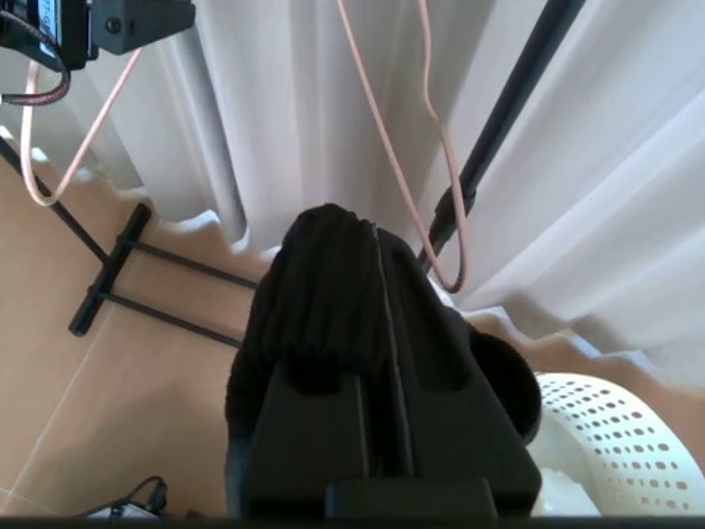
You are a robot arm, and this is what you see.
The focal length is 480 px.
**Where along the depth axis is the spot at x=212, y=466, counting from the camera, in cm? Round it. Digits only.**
114

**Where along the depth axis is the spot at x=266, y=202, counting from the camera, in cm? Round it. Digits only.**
110

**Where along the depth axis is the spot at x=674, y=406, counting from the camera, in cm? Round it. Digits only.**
129

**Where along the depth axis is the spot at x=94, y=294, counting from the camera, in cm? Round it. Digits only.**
124

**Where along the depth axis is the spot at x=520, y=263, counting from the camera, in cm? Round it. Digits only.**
102

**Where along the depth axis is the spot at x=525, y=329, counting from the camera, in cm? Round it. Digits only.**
131

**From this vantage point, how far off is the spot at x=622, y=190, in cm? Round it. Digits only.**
74

